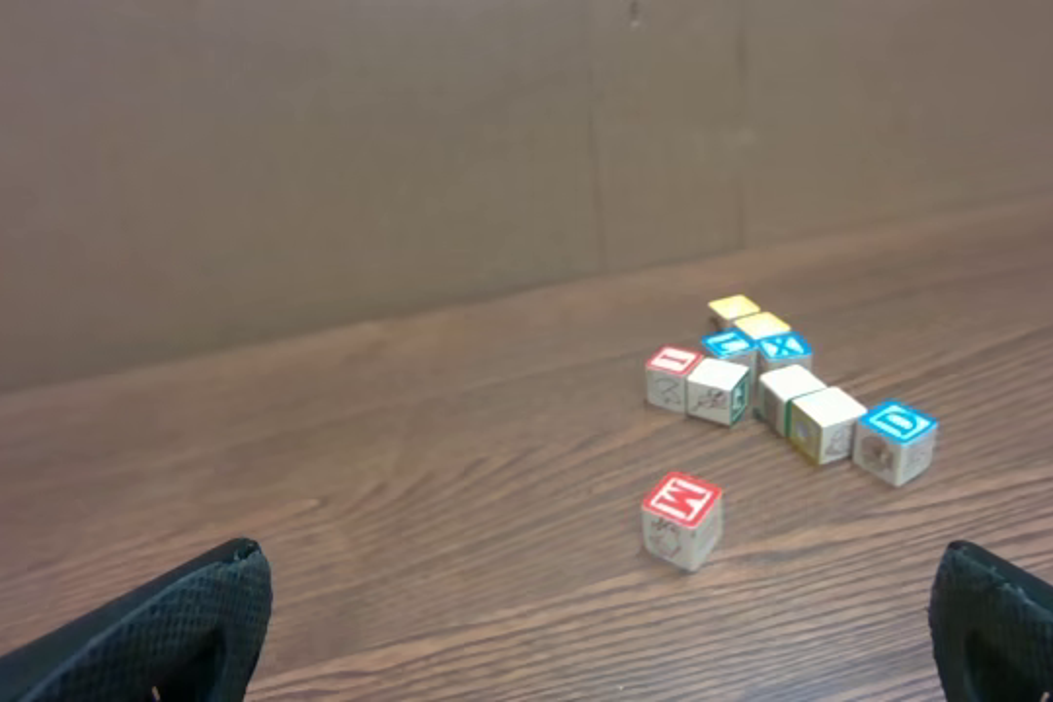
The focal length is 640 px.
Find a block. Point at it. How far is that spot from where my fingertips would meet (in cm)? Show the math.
Where the fingertips would meet: at (584, 577), depth ≈ 9.5 cm
Block: at (681, 507), depth ≈ 30.3 cm
Ahead = object depth − fingertip depth = 30.3 − 9.5 = 20.8 cm
Right of the fingertips ≈ 4.4 cm
Down from the fingertips ≈ 4.0 cm
Total distance = √(ahead² + right² + down²) = √(20.8² + 4.4² + 4.0²) = 21.6 cm
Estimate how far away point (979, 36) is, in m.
0.624
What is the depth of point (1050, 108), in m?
0.679
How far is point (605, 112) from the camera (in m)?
0.575
